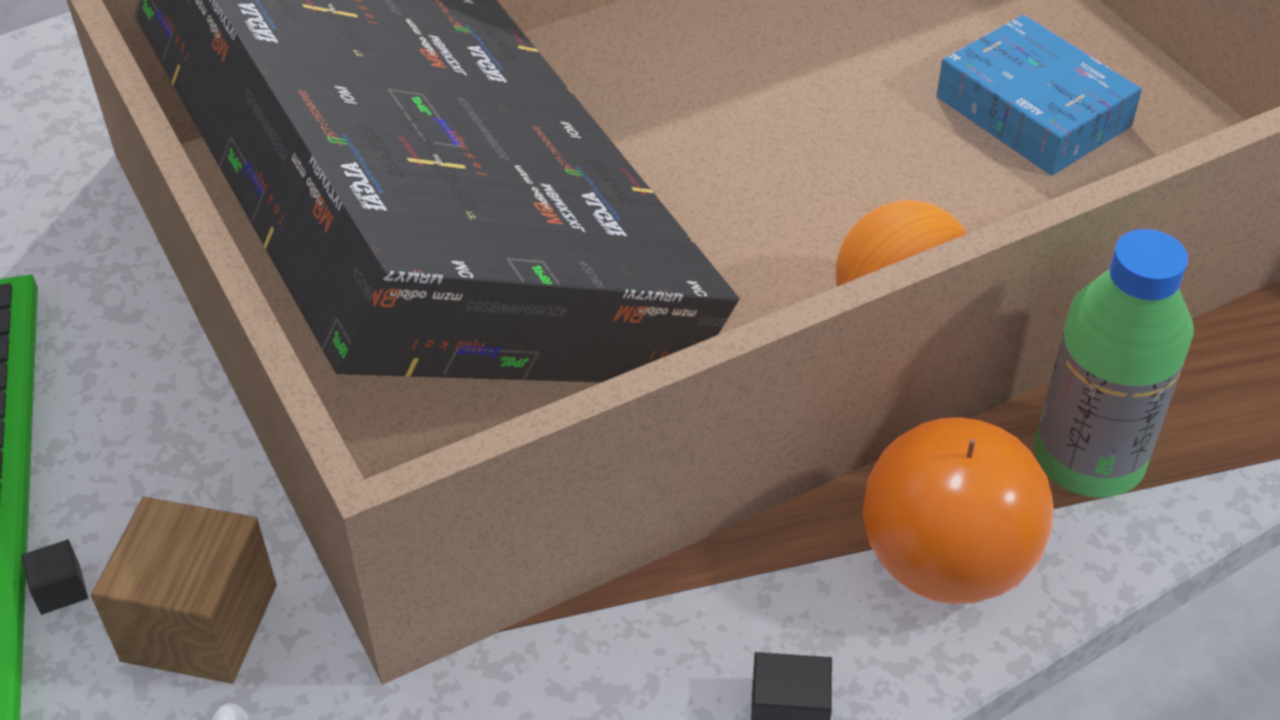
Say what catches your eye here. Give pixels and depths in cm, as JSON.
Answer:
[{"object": "block", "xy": [791, 687], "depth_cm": 69.7}, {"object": "cube", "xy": [54, 577], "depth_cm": 73.7}]

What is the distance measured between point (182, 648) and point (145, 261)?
0.886 ft

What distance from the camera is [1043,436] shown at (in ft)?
2.592

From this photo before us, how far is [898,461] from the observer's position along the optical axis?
720 mm

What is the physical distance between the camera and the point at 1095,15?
1.039 m

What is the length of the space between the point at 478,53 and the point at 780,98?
19.2 centimetres

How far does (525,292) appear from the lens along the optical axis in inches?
28.68

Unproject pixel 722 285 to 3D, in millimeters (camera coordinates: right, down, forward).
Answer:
(40, -36, 811)

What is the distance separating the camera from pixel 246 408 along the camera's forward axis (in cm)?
81.5

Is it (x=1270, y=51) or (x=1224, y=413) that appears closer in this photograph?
(x=1224, y=413)

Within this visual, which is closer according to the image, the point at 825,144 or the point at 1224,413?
the point at 1224,413

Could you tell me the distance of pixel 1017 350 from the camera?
80.0 cm

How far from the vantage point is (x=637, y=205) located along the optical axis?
839mm

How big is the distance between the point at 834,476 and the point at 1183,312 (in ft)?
0.581

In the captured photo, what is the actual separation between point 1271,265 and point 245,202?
0.522 m

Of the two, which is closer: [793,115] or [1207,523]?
[1207,523]

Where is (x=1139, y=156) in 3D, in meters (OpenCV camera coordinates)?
(0.284, -0.116, 0.950)

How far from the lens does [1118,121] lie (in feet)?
3.119
